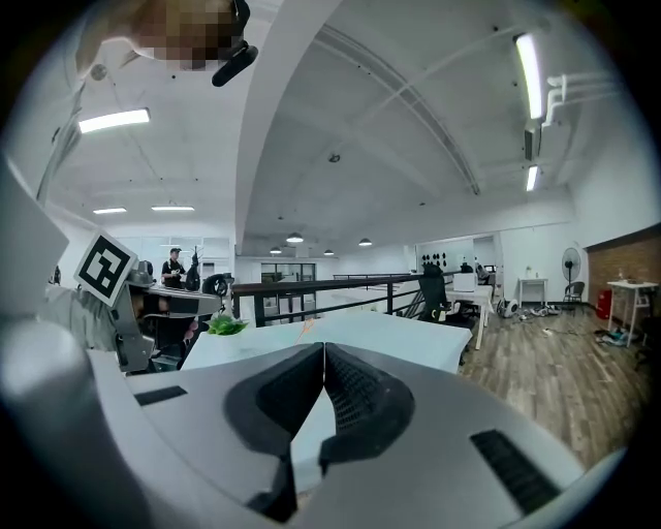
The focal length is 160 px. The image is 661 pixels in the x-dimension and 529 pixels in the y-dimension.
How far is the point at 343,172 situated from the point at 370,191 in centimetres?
122.9

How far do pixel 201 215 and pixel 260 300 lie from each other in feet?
15.611

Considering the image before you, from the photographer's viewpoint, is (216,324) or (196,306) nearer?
(196,306)

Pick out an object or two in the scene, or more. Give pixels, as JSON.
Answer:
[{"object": "star", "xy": [305, 329]}]

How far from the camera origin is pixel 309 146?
8.127 feet

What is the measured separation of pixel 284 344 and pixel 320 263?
6.126 meters

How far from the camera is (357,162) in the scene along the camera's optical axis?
298.7 centimetres

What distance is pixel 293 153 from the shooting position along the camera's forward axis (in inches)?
103.60

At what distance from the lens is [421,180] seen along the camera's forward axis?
3491 millimetres

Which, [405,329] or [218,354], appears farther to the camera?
[405,329]

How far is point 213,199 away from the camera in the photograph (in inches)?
152.08

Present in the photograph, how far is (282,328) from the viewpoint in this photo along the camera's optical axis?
0.860 meters

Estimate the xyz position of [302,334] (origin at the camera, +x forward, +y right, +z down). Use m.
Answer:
(0.718, -0.131, 0.334)

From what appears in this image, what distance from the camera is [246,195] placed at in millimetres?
1844

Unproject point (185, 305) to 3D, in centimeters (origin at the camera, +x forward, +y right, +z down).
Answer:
(15.3, -18.2, 5.0)

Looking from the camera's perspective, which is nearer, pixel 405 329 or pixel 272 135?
pixel 405 329

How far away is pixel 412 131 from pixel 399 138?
284 millimetres

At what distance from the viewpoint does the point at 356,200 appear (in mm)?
4697
